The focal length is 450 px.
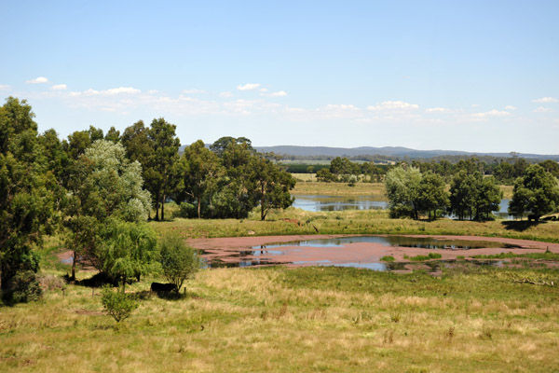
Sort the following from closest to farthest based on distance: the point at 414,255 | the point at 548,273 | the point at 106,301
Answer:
the point at 106,301 < the point at 548,273 < the point at 414,255

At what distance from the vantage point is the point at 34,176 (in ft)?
109

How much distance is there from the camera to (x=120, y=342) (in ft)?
80.6

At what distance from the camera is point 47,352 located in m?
22.5

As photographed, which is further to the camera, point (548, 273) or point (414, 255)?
point (414, 255)

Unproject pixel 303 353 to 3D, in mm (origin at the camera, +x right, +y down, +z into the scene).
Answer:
(1223, 8612, 23359)

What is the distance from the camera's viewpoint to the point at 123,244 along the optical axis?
1423 inches

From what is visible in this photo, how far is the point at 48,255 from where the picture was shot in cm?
5553

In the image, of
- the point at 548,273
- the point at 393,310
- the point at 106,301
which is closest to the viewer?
the point at 106,301

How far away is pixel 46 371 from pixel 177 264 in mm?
17575

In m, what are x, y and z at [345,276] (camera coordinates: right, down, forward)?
(7.05, 9.65, 48.69)

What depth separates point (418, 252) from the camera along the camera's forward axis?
218 feet

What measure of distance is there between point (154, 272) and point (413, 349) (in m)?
21.3

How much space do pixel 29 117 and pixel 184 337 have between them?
23793 millimetres

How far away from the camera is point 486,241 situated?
76.2m

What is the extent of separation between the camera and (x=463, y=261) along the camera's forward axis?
5862cm

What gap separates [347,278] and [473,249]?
31906 millimetres

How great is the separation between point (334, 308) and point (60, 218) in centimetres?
2403

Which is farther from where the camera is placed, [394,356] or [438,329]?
[438,329]

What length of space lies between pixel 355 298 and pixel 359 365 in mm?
16854

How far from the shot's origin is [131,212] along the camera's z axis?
61438mm

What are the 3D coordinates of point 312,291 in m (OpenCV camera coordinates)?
(2.98, 9.43, 40.81)

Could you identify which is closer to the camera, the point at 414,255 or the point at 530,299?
the point at 530,299
